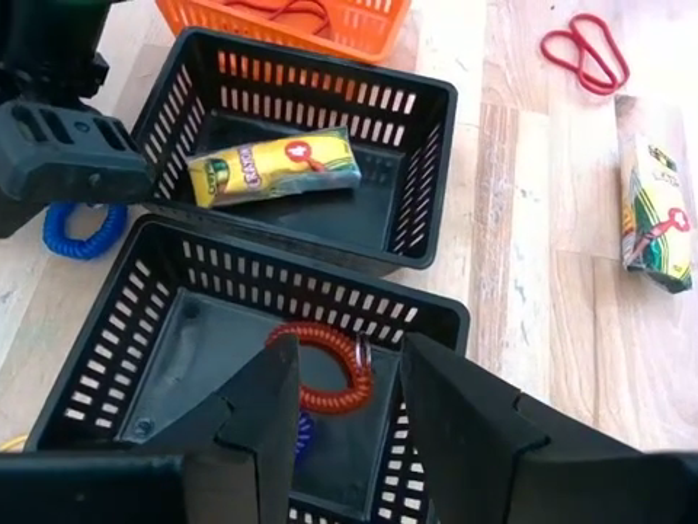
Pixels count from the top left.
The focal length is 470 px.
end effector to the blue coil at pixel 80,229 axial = 163 mm
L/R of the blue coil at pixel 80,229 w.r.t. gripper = left
